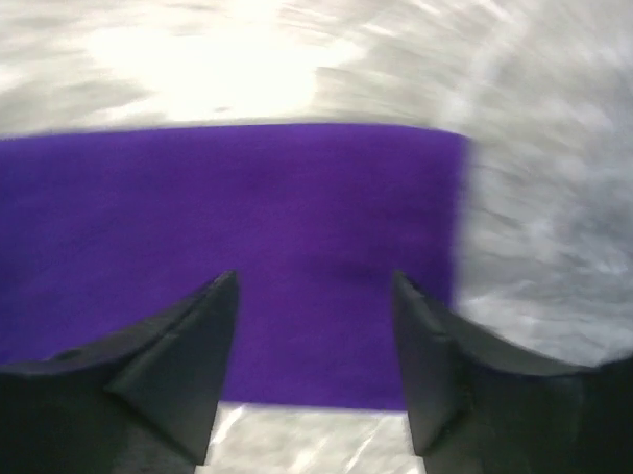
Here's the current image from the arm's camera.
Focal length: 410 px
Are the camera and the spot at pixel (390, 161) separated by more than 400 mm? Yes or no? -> no
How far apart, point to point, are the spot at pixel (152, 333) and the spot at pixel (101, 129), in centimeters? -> 16.8 cm
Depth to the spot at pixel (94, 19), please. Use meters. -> 0.204 m
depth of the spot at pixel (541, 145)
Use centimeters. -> 19.1 cm
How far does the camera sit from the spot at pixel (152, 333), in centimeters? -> 9.0 cm
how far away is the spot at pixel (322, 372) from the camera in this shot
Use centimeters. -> 22.2 cm
